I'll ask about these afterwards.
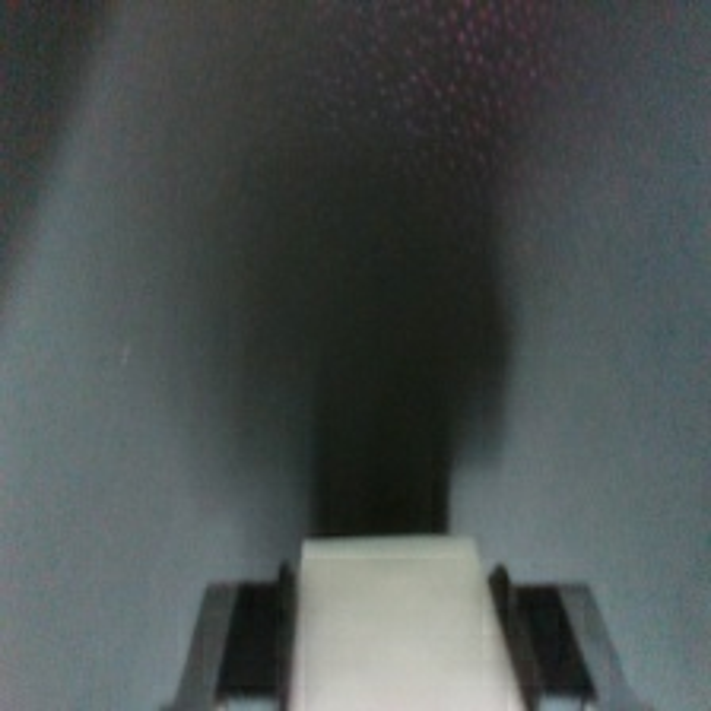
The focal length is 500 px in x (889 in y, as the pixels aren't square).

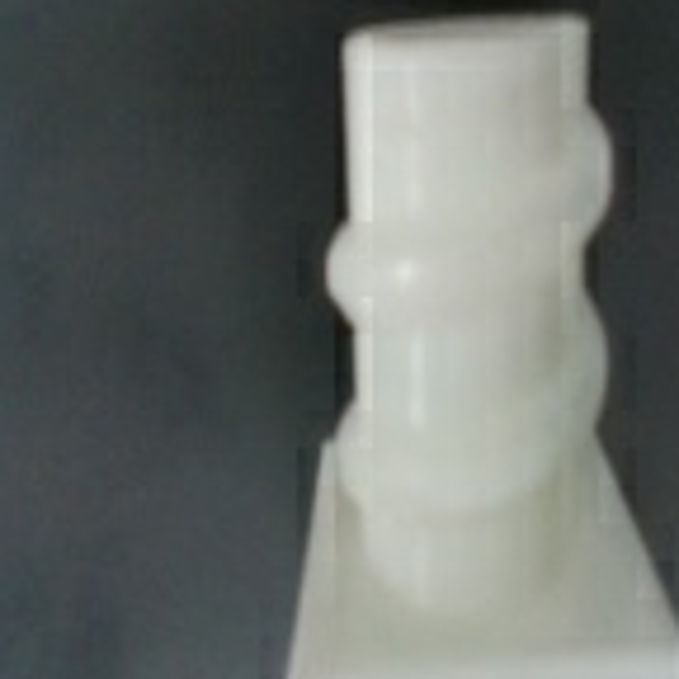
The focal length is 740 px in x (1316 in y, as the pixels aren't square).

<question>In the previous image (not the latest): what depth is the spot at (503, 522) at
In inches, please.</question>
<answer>5</answer>
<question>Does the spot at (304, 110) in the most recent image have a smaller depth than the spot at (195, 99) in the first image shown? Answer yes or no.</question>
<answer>no</answer>
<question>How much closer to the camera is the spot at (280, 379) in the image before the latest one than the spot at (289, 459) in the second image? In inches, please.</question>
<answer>1</answer>
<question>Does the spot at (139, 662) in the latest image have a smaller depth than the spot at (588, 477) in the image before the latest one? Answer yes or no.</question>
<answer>no</answer>
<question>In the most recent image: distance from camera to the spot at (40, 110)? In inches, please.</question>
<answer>5</answer>
